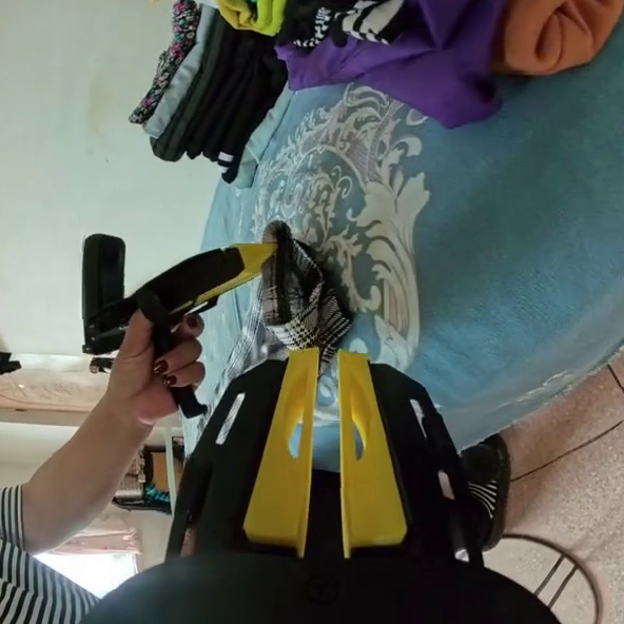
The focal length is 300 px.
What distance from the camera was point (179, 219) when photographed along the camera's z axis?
1.290m

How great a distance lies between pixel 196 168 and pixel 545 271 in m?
1.308

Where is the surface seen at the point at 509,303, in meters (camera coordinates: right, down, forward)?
(0.132, -0.010, 0.174)

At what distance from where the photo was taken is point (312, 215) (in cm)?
38.1

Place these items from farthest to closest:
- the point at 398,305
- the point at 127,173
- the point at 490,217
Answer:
the point at 127,173 > the point at 398,305 > the point at 490,217

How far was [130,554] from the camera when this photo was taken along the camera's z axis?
238.7 cm

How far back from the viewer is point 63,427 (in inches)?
87.93

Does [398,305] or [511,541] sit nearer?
[398,305]

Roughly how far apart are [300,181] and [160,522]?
13.324ft

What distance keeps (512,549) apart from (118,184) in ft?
6.468

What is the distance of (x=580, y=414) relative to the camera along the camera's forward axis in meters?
0.515

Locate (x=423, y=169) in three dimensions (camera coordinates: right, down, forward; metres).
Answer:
(0.086, -0.116, 0.214)

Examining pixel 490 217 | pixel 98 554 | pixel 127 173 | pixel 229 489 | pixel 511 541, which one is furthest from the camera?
pixel 98 554

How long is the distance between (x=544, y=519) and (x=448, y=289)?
0.823 meters

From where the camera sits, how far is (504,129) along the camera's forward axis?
14.9 cm

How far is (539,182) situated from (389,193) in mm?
132

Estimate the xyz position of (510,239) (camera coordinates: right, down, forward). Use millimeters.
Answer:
(124, -50, 161)

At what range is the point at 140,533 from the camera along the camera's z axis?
258.2 centimetres

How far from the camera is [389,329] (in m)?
0.245

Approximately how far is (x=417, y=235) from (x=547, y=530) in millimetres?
875

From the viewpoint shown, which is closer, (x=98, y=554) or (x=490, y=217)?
(x=490, y=217)

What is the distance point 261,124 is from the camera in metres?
0.614

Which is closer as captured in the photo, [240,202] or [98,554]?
[240,202]
